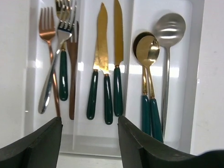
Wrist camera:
Would the hand remain short of the silver spoon at (168,37) following a 3 inches forward move along its axis? Answer yes or no. Answer: yes
Does the silver spoon at (168,37) lie left or right of the jaws? Answer: right
